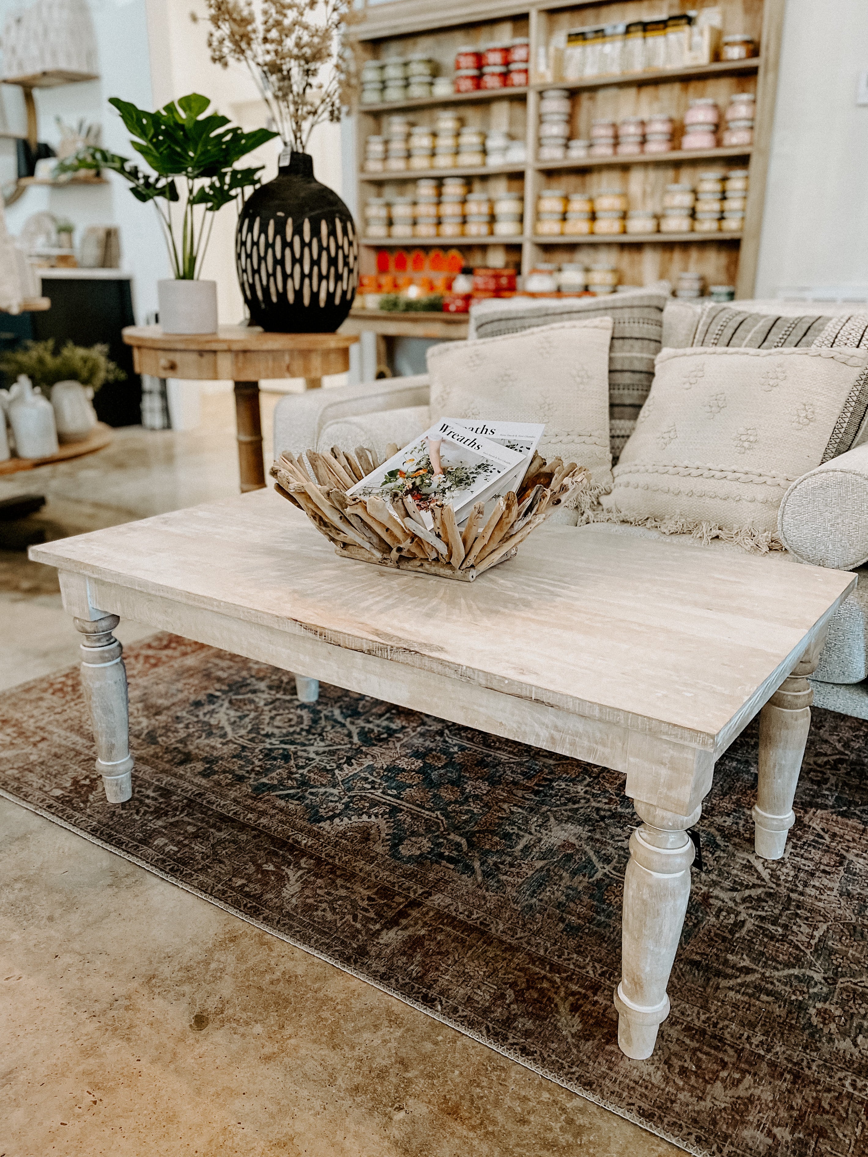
**Quick check: how far is pixel (x=723, y=130) from the fringed pillow at (x=534, y=386), in centimetres? Round it. Don't use digits.**
One hundred seventy-one centimetres

**Which is further off, the small white ceramic object at (x=31, y=421) or the sofa cushion at (x=621, y=348)?**
The small white ceramic object

**depth from camera for the black ceramic vase at (x=298, y=252)
I need it in centimetres. Round it. Don't use digits.**
Two hundred ninety-six centimetres

**what depth is pixel (x=650, y=967) at
I need it in centimetres. Round it. Don't use digits.**
One hundred seventy-four centimetres

